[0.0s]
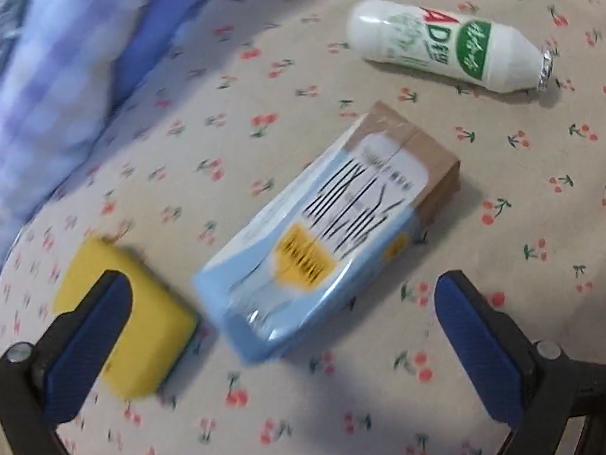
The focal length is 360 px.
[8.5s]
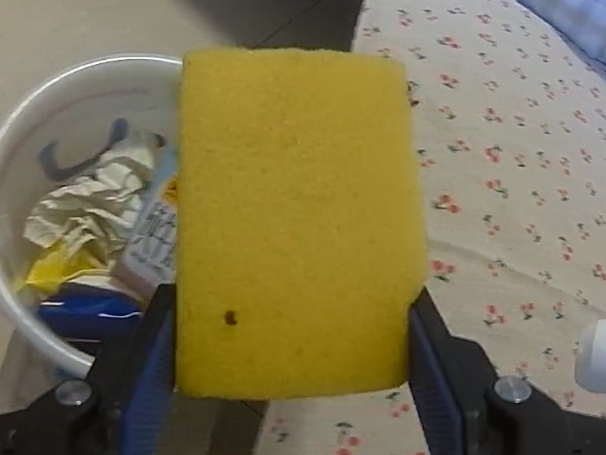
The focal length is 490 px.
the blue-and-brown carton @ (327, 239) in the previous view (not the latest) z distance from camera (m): 0.139
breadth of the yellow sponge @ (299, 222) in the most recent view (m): 0.058
